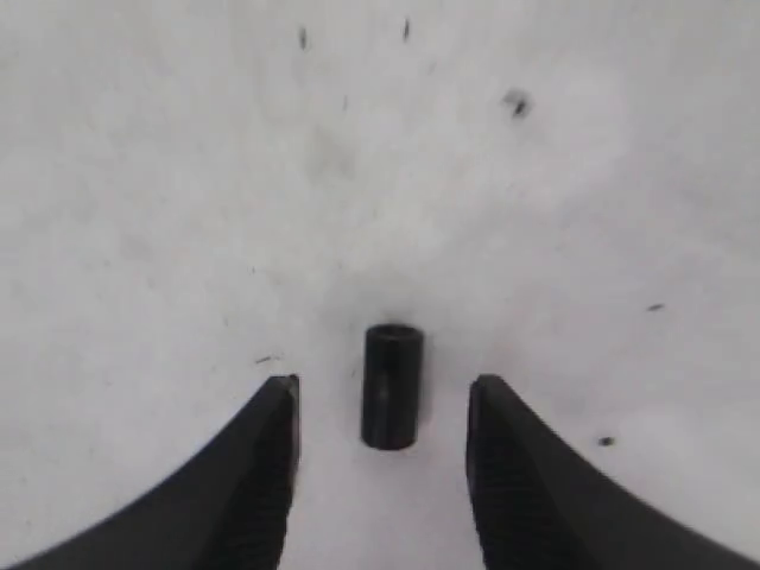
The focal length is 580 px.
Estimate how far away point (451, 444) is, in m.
0.22
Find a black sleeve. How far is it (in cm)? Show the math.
Location: (392, 385)
Opposite edges: (389, 450), (395, 325)
Size in pixels = √((395 − 389)² + (450 − 325)²) = 125 px
Physical size ≈ 4.3 cm
Distance from the camera = focal length × physical size ÷ size in pixels = 580 × 4.3 ÷ 125 = 20.0 cm
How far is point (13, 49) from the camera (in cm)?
19.7
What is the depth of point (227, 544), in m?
0.07
